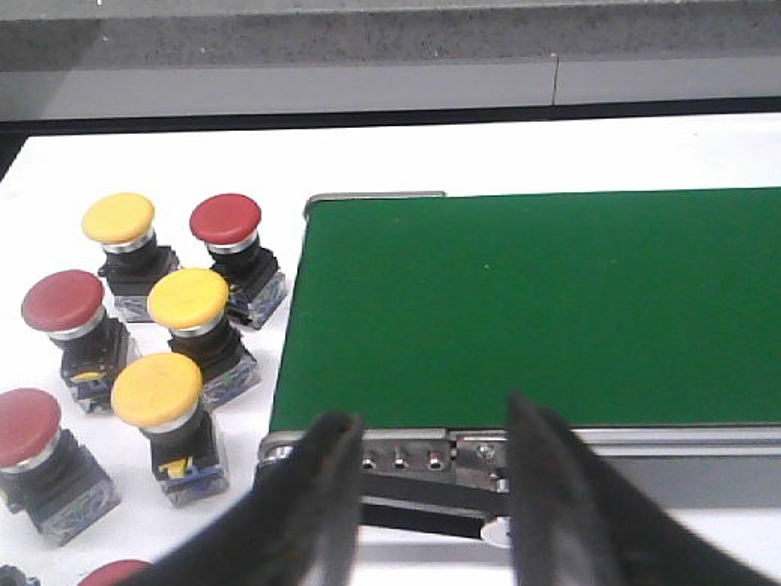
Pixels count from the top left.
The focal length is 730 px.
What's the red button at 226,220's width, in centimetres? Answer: 3.7
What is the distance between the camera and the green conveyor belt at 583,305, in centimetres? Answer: 35.3
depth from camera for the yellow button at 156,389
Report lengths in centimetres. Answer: 32.2
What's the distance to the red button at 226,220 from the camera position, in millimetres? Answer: 396
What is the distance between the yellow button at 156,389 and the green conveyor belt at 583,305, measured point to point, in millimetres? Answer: 198
